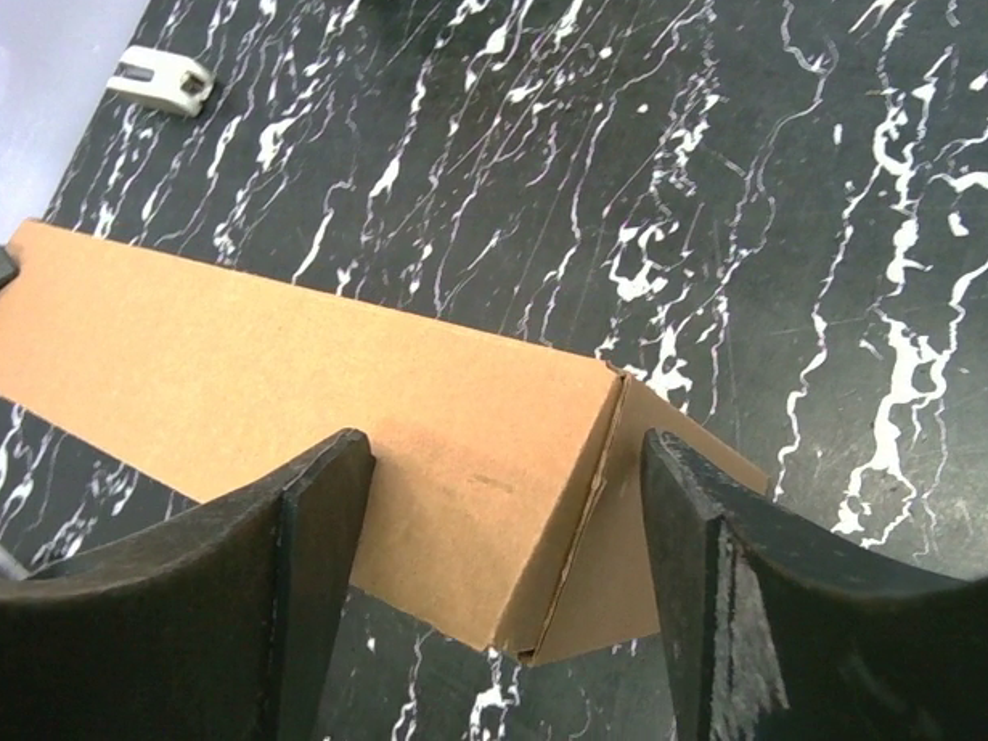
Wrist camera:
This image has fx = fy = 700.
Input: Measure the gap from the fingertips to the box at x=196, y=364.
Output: That's about 92 millimeters.
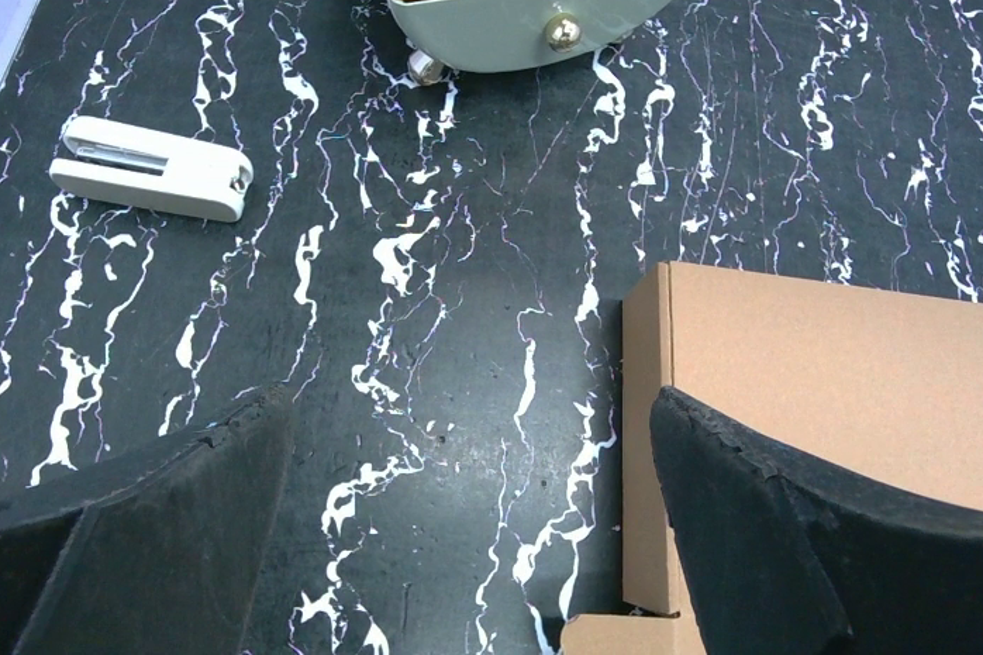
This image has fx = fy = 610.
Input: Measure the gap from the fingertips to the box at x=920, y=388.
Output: That's about 311 millimeters.
